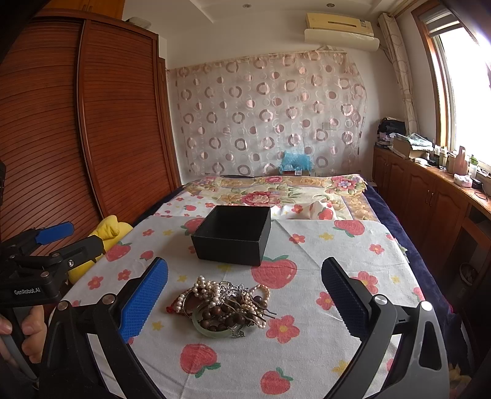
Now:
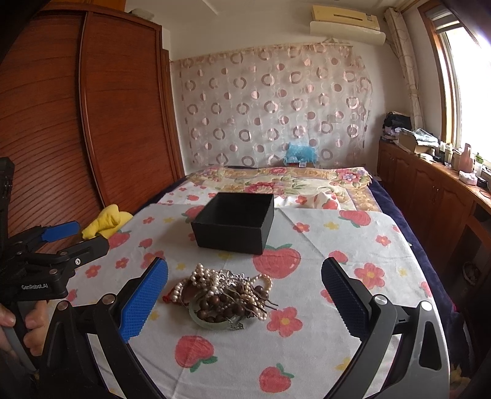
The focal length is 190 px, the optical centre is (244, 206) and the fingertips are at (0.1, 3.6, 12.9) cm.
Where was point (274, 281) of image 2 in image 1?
[271, 291]
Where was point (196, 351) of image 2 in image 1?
[201, 358]
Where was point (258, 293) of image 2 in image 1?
[257, 302]
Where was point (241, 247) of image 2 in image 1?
[240, 260]
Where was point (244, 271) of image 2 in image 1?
[243, 282]
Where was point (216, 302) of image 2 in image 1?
[218, 312]
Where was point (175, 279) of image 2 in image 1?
[178, 291]
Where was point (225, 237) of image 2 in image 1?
[224, 250]
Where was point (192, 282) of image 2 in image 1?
[194, 294]
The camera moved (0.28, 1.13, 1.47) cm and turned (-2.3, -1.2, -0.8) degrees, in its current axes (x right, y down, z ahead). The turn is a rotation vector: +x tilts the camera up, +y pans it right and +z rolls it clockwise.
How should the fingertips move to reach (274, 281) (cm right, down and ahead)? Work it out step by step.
Same point in image 1: (271, 291)
Lens distortion: small
Corrected for the turn = (271, 291) rotated by (2.3, 1.2, 0.8) degrees = (273, 283)
Parallax in y = 283 - 281 = 2 px, too small to triangulate
Estimated depth ≈ 26.1 cm
Right of the camera ≈ 4.3 cm
Down from the camera ≈ 10.9 cm
From the fingertips = (right, down, depth) - fingertips = (4.3, 10.9, 26.1) - (0.1, 3.6, 12.9) = (4.2, 7.3, 13.2) cm
Would the fingertips close on that exact spot? no
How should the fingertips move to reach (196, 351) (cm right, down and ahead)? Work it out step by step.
Same point in image 1: (201, 358)
Lens distortion: too large to triangulate
Estimated depth ≈ 16.9 cm
Right of the camera ≈ -5.6 cm
Down from the camera ≈ 17.0 cm
From the fingertips = (right, down, depth) - fingertips = (-5.6, 17.0, 16.9) - (0.1, 3.6, 12.9) = (-5.7, 13.4, 4.0) cm
Would the fingertips close on that exact spot? no
